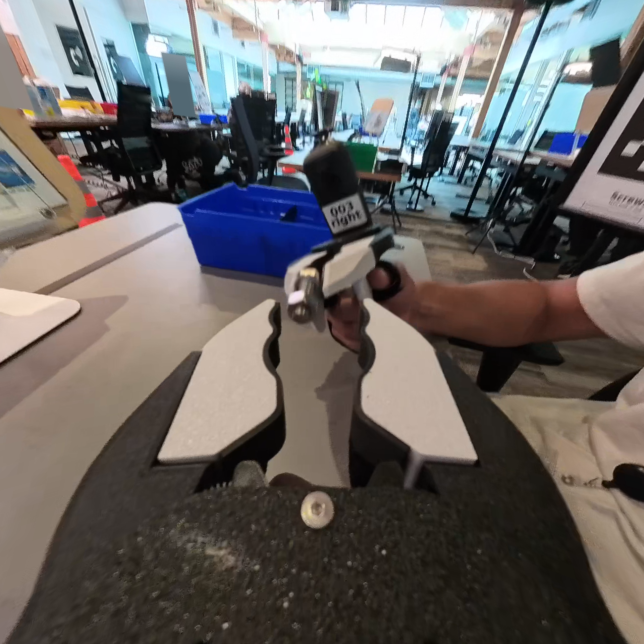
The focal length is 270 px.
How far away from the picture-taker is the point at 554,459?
31.2 cm

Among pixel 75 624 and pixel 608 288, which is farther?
pixel 608 288

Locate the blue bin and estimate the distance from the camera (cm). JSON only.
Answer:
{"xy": [257, 240], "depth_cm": 43.9}

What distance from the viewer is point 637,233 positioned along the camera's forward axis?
523 millimetres

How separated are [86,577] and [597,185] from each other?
85.5 centimetres

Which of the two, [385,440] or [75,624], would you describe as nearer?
[75,624]

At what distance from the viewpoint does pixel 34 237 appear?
0.943 ft

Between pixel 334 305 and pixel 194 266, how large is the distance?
355 millimetres

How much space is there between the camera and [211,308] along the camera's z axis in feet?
1.312

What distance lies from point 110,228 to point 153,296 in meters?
0.332

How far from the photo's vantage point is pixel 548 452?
322 millimetres

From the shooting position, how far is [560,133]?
2.277m

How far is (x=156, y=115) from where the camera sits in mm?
3026

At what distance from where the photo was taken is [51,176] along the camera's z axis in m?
0.319

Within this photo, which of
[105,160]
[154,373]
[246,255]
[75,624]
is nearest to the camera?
[75,624]

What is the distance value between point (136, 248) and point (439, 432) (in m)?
0.638

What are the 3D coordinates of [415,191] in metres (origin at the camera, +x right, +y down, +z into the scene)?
(1.349, -1.899, 3.917)

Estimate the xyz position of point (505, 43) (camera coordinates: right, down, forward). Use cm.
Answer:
(309.7, -469.0, 454.9)
